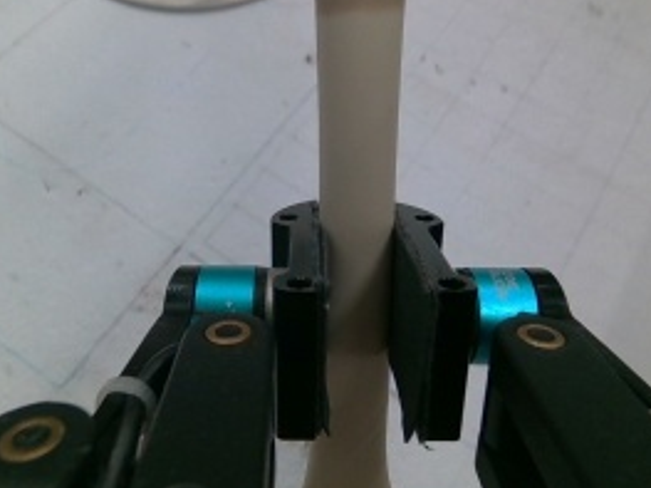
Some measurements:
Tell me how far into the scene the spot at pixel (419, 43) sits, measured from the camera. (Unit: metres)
0.250
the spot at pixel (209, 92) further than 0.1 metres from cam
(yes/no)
yes
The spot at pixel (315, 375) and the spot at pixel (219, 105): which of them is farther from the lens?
spot at pixel (219, 105)
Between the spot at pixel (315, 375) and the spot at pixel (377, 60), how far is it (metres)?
0.045
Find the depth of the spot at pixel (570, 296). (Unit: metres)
0.206
